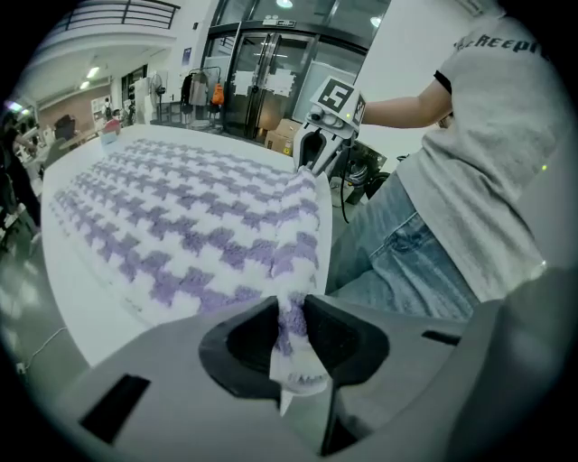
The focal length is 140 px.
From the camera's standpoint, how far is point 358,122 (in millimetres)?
183

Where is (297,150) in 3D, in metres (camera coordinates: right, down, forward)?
(0.013, -0.163, 0.249)

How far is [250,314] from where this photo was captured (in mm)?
79

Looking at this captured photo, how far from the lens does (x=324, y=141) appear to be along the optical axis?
0.216 meters

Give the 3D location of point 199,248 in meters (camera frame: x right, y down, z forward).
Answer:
(-0.105, 0.019, 0.140)

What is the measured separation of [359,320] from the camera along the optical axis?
0.062 m

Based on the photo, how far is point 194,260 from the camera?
5.23 inches

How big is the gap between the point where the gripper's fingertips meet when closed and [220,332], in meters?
0.069

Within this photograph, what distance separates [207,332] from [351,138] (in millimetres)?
306

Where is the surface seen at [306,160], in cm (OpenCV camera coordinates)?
(3.2, -15.0, 26.6)

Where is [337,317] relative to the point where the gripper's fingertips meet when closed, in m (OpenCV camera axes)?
(0.019, -0.003, -0.038)

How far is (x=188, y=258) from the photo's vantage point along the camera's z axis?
0.432 ft

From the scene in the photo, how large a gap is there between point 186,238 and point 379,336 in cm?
19.5

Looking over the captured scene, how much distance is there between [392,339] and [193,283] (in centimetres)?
16.6

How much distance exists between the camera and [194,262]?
0.132 metres

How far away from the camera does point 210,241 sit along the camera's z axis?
0.148 m

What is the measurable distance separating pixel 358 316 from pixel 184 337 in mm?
90

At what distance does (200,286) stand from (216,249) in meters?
0.044

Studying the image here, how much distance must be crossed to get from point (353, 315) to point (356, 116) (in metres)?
0.268

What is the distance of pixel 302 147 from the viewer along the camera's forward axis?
243mm
